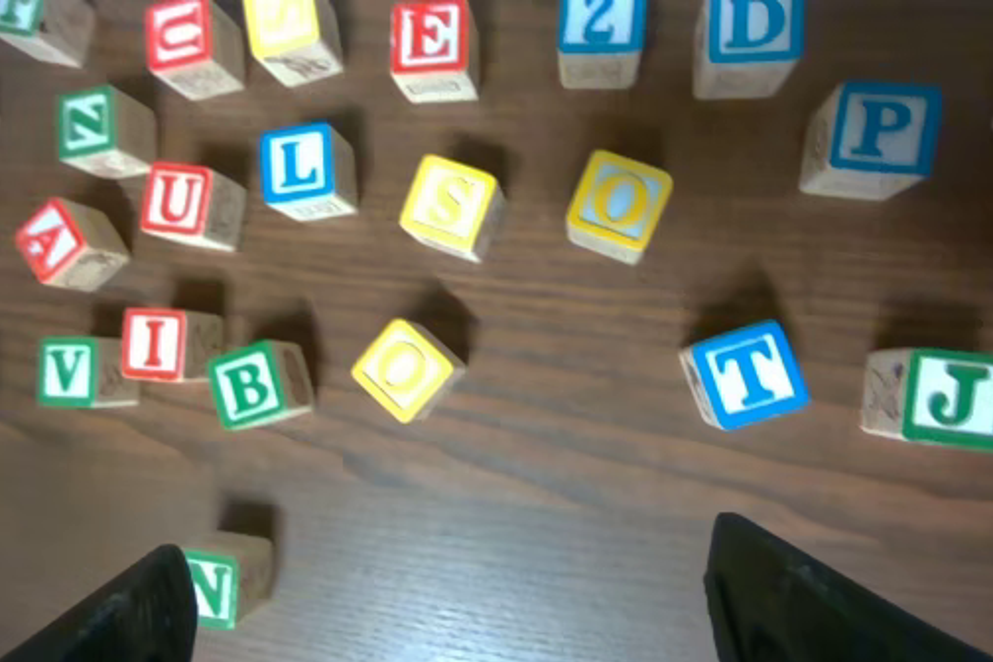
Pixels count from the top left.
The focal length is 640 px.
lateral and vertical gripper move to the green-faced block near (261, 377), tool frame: Left 6.9 centimetres / down 4.5 centimetres
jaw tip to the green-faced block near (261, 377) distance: 17.8 centimetres
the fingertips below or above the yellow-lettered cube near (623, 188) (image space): Below
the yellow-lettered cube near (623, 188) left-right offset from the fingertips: Right 6.8 centimetres
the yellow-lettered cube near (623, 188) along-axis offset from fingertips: 15.9 centimetres
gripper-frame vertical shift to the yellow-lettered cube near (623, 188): Up 3.0 centimetres
